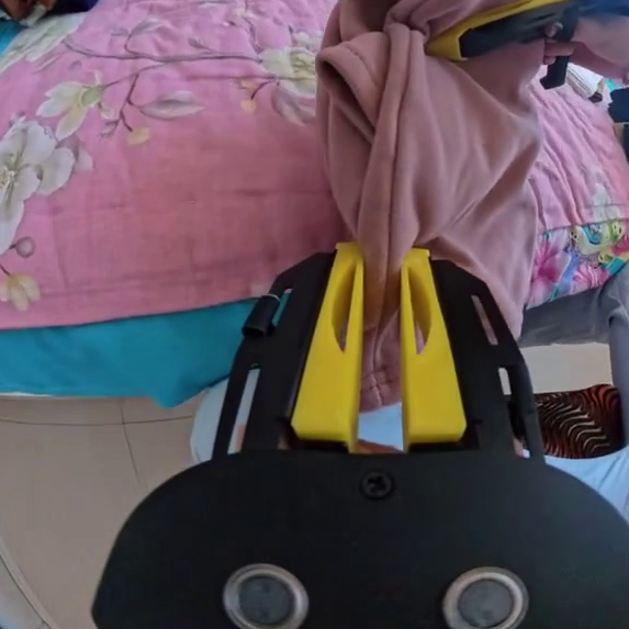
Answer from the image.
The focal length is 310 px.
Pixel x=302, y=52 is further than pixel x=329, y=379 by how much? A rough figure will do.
0.21 m
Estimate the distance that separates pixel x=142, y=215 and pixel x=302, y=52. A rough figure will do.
0.27 m
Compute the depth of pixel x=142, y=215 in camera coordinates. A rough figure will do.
0.23 m
